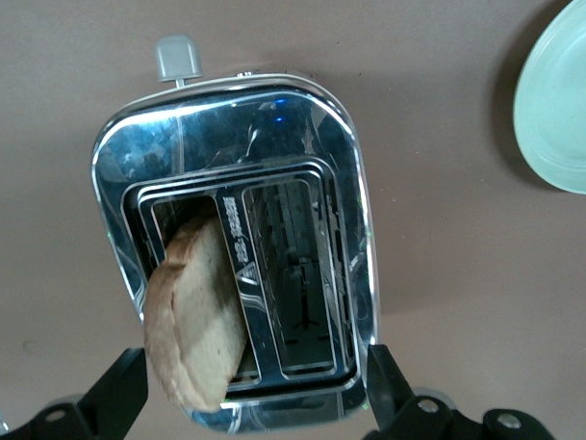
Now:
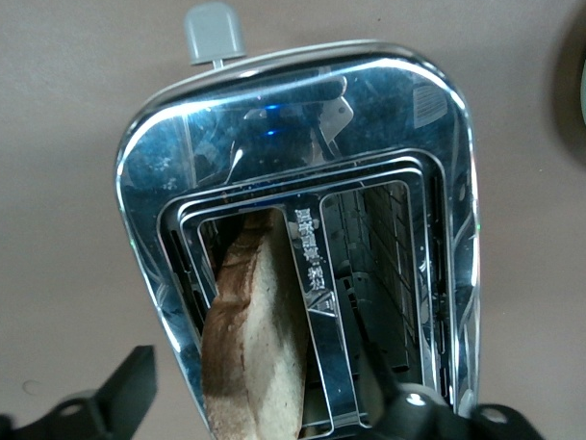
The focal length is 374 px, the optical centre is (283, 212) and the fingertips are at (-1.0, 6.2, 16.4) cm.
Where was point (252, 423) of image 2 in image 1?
[178, 353]
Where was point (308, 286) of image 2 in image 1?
[235, 257]
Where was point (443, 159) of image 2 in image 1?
[332, 165]
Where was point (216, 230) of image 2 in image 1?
[172, 212]
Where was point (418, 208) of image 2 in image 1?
[317, 202]
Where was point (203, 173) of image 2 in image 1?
[154, 167]
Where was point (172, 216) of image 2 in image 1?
[133, 197]
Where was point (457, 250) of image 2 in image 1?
[350, 237]
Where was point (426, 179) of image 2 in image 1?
[326, 180]
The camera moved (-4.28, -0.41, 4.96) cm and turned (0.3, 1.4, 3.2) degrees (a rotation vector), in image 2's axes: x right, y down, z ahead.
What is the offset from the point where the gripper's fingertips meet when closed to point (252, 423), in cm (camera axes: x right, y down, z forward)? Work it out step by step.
In image 1: (178, 353)
Lens distortion: small
Corrected for the turn = (178, 353) rotated by (-0.3, -1.4, -3.2) degrees = (176, 362)
Parallax in x = 176 - 252 = -76 px
Pixels from centre = 176 - 283 = -107 px
Depth = (focal length · move right - pixels from centre · move ahead) / parallax = (374 · (-4.28) - (-107) · 4.96) / (-76) = (-1600.72 - (-530.72)) / (-76) = -1070 / (-76) = 14.1 cm
Right of the camera = (x - centre x) · depth / focal length = (252 - 283) · 14.1 / 374 = -1.2 cm
Down from the camera = (y - centre y) · depth / focal length = (423 - 212) · 14.1 / 374 = 8.0 cm
Offset = (right, down, depth) - fingertips = (-1.2, 8.0, 14.1) - (-1.0, 6.2, 16.4) = (-0.2, 1.8, -2.3) cm
Is that point where the fingertips would close? maybe
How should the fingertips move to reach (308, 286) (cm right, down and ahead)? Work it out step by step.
In image 1: (235, 257)
Lens distortion: small
Corrected for the turn = (235, 257) rotated by (-0.3, -1.4, -3.2) degrees = (228, 262)
Parallax in x = 228 - 308 = -80 px
Pixels from centre = 228 - 283 = -55 px
Depth = (focal length · move right - pixels from centre · move ahead) / parallax = (374 · (-4.28) - (-55) · 4.96) / (-80) = (-1600.72 - (-272.8)) / (-80) = -1327.92 / (-80) = 16.6 cm
Right of the camera = (x - centre x) · depth / focal length = (308 - 283) · 16.6 / 374 = 1.1 cm
Down from the camera = (y - centre y) · depth / focal length = (286 - 212) · 16.6 / 374 = 3.3 cm
Offset = (right, down, depth) - fingertips = (1.1, 3.3, 16.6) - (-1.0, 6.2, 16.4) = (2.1, -2.9, 0.2) cm
Is that point where the fingertips would close? no
